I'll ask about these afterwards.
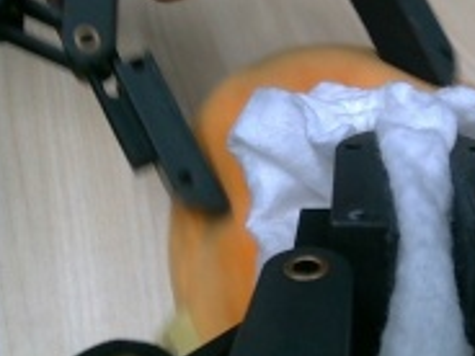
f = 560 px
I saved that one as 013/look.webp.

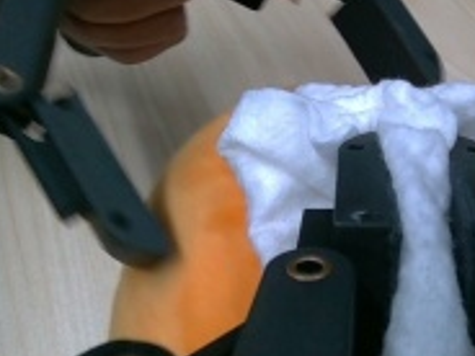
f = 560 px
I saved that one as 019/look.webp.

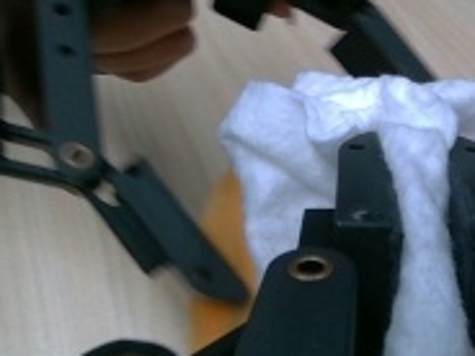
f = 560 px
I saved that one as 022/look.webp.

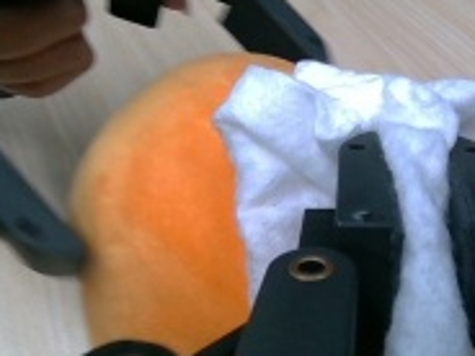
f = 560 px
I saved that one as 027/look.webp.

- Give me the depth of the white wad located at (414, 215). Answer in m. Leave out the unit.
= 0.083
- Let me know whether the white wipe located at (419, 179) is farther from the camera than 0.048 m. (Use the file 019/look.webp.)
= Yes.
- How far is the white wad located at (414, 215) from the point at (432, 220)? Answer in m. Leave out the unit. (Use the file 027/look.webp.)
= 0.003
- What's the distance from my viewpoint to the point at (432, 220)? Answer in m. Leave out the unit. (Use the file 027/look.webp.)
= 0.083
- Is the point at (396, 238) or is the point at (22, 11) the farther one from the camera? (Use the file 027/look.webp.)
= point at (22, 11)
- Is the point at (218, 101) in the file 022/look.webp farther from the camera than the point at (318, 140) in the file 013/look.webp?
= Yes.
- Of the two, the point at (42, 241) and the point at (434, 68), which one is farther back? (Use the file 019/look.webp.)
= point at (42, 241)
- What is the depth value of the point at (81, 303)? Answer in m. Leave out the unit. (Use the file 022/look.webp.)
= 0.237
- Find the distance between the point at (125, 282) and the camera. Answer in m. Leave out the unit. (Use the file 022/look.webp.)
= 0.241
